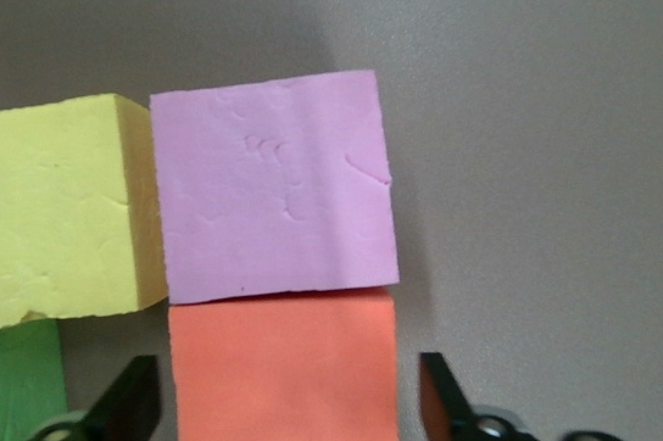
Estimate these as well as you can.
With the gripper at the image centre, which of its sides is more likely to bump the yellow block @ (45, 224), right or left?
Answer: Left.
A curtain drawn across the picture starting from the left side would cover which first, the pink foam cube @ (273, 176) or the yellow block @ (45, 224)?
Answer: The yellow block.
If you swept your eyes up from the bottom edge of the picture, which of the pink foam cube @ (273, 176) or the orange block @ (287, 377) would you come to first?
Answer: The orange block.
